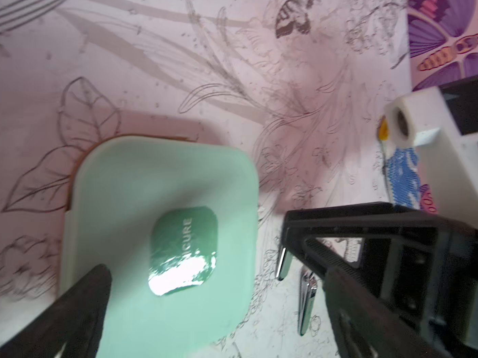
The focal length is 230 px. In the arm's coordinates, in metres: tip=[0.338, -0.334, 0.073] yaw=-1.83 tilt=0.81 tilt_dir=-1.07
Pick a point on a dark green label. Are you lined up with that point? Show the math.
Dark green label: at (183, 250)
Where the gripper would land, going straight down: (182, 255)
Gap right in the picture ≈ 0.000 m
Gap up in the picture ≈ 0.003 m
Picture right, in the arm's axes = (cos(yaw), sin(yaw)) = (cos(-1.83), sin(-1.83)) = (-0.256, -0.967)
Picture up, in the arm's axes = (-sin(yaw), cos(yaw)) = (0.967, -0.256)
Move = gap right × picture right + gap up × picture up = 0.000 × (-0.256, -0.967) + 0.003 × (0.967, -0.256) = (0.003, -0.001) m
Goal = tip + move = (0.338, -0.334) + (0.003, -0.001) = (0.341, -0.335) m
Distance to move = √(0.003² + (-0.001)²) = 0.003 m
Lined up (within 0.02 m)? 0.003 < 0.02, so yes
